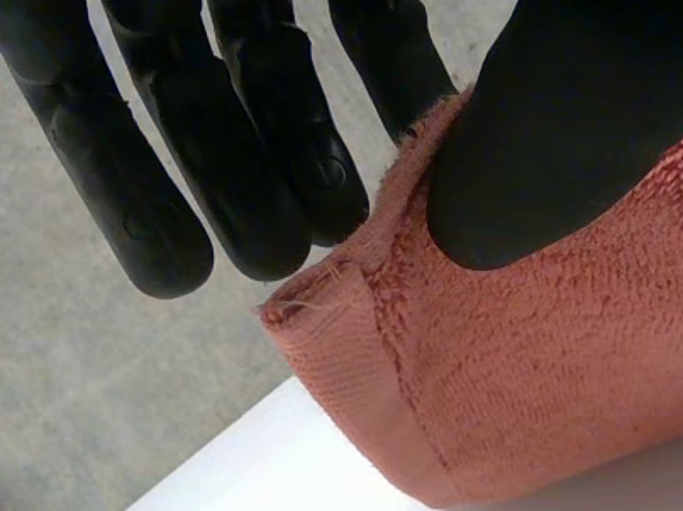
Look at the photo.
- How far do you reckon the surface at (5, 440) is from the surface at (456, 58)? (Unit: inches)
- approximately 25 inches
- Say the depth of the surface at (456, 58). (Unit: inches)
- approximately 30 inches
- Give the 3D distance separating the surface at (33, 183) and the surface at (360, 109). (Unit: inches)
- approximately 14 inches
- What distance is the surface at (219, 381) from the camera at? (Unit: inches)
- approximately 28 inches
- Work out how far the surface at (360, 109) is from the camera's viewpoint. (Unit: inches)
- approximately 29 inches
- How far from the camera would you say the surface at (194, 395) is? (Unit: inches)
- approximately 28 inches
